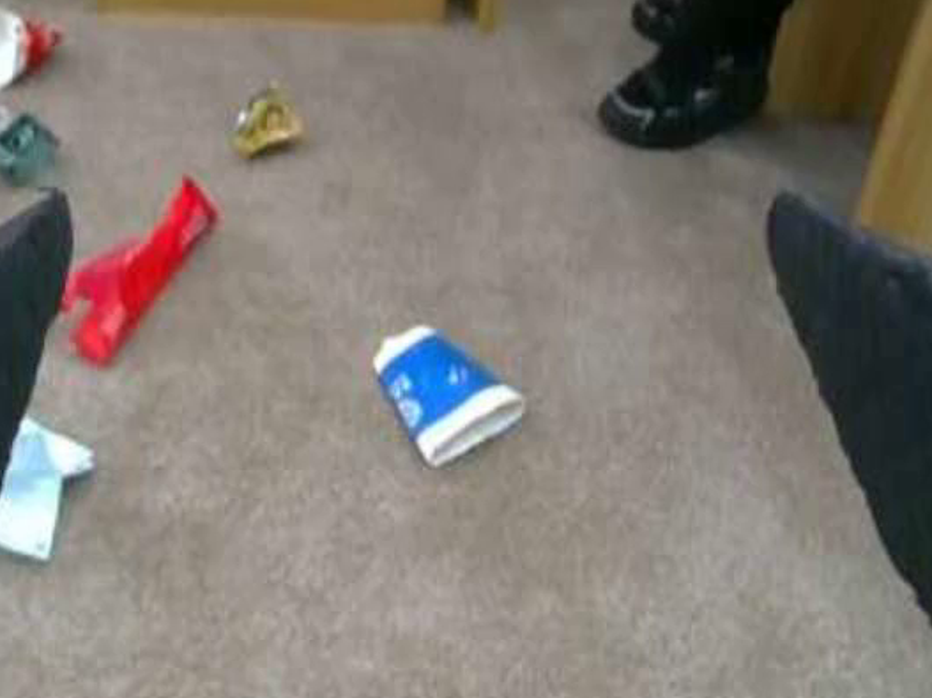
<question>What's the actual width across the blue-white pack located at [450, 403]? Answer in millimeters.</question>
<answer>87</answer>
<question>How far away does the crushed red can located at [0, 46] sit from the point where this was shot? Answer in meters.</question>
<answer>1.148</answer>
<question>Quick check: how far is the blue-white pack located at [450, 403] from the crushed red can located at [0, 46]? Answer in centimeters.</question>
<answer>74.5</answer>
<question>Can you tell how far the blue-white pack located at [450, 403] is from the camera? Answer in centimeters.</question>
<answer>76.5</answer>
